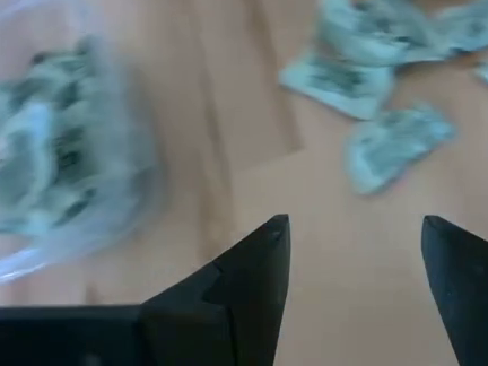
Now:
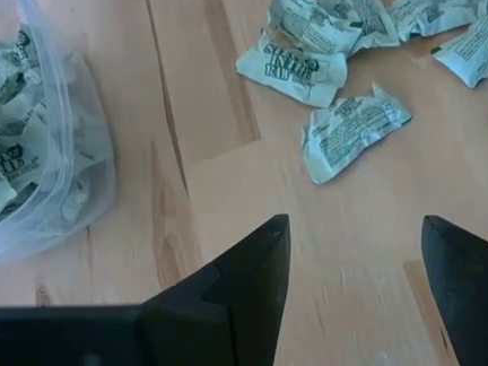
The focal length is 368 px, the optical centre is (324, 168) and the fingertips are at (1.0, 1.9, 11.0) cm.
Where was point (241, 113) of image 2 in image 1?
[284, 123]
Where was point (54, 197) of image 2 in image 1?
[112, 202]
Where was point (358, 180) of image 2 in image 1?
[401, 190]
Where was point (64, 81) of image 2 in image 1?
[120, 91]
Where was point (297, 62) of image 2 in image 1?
[341, 75]
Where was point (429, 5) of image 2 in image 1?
[473, 20]
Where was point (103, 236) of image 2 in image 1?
[150, 239]
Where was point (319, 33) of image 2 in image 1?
[363, 46]
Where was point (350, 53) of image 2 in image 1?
[395, 67]
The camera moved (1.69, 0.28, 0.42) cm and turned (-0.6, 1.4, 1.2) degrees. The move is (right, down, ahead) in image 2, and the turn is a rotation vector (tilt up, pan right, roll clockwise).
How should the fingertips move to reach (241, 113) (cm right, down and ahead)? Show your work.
Same point in image 1: (284, 123)
Lens distortion: small
Corrected for the turn = (284, 123) rotated by (0.6, -1.4, -1.2) degrees = (274, 120)
Shift in x = 274 - 241 = 33 px
Pixels from centre = 274 - 324 = -50 px
Depth = (focal length · move right - pixels from centre · move ahead) / shift = (368 · 1.69 - (-50) · 0.42) / 33 = (621.92 - (-21)) / 33 = 642.92 / 33 = 19.5 cm
Right of the camera = (x - centre x) · depth / focal length = (241 - 324) · 19.5 / 368 = -4.4 cm
Down from the camera = (y - centre y) · depth / focal length = (113 - 168) · 19.5 / 368 = -2.9 cm
Offset = (right, down, depth) - fingertips = (-4.4, -2.9, 19.5) - (1.0, 1.9, 11.0) = (-5.4, -4.8, 8.5) cm
Would closing now pinch that exact spot? no
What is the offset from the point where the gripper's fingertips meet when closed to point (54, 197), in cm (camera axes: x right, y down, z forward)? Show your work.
Same point in image 1: (112, 202)
Lens distortion: small
Corrected for the turn = (112, 202) rotated by (0.6, -1.4, -1.2) degrees = (101, 203)
Shift in x = 101 - 54 = 47 px
Pixels from centre = 101 - 324 = -223 px
Depth = (focal length · move right - pixels from centre · move ahead) / shift = (368 · 1.69 - (-223) · 0.42) / 47 = (621.92 - (-93.66)) / 47 = 715.58 / 47 = 15.2 cm
Right of the camera = (x - centre x) · depth / focal length = (54 - 324) · 15.2 / 368 = -11.2 cm
Down from the camera = (y - centre y) · depth / focal length = (197 - 168) · 15.2 / 368 = 1.2 cm
Offset = (right, down, depth) - fingertips = (-11.2, 1.2, 15.2) - (1.0, 1.9, 11.0) = (-12.2, -0.7, 4.2) cm
Would closing now pinch that exact spot? no
